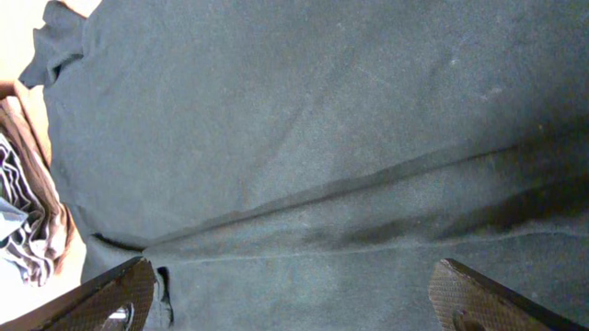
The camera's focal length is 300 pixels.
Input: How far do the arm's fingertips sit from the black fabric seen at (309, 145)? Measure in m. Answer in JSON.
Output: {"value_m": 0.109}
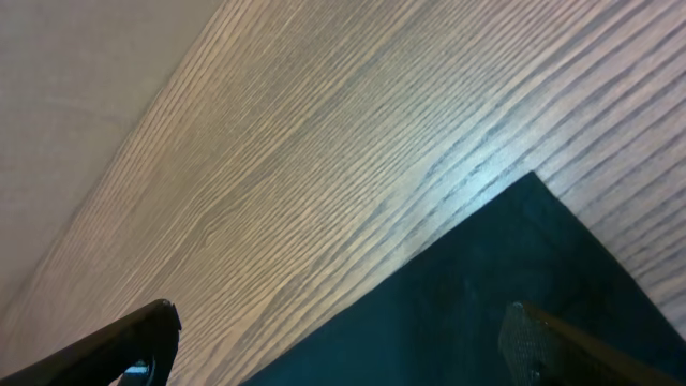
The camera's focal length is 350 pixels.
Input: How far do the arm's fingertips sit from the black fabric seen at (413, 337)? Measure in m. Answer in JSON.
Output: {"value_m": 0.144}
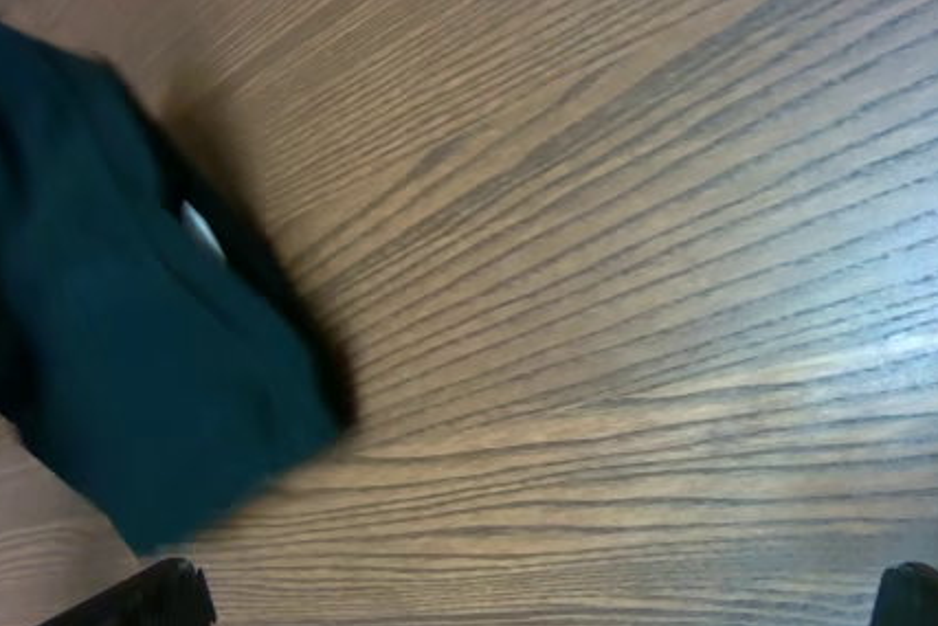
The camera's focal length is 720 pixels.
Input: How far do the arm's fingertips sit from the black fabric seen at (36, 282)? Measure in m. Answer in JSON.
Output: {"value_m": 0.349}
